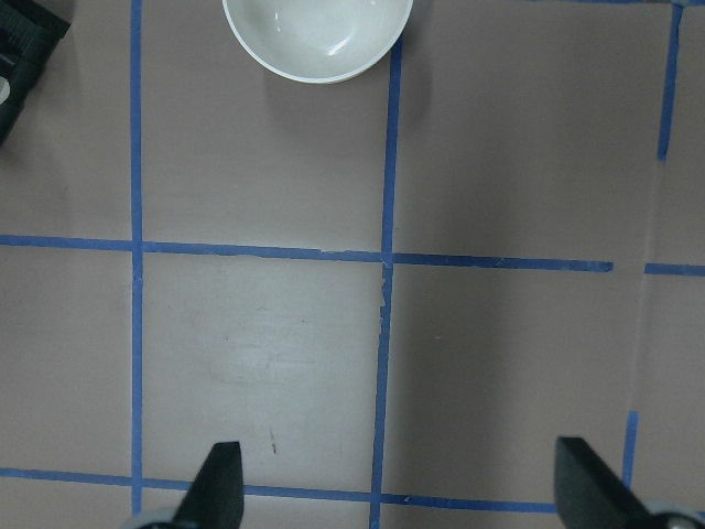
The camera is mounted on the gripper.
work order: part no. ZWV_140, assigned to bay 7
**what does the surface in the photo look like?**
it's a flat tan or brownish surface marked into a grid with blue tape.

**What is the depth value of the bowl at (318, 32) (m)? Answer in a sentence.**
From the look of it, the bowl at (318, 32) is 0.458m from the camera.

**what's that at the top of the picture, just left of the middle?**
a white bowl, partly cut off

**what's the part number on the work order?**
ZWV_140

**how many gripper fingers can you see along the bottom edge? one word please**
two

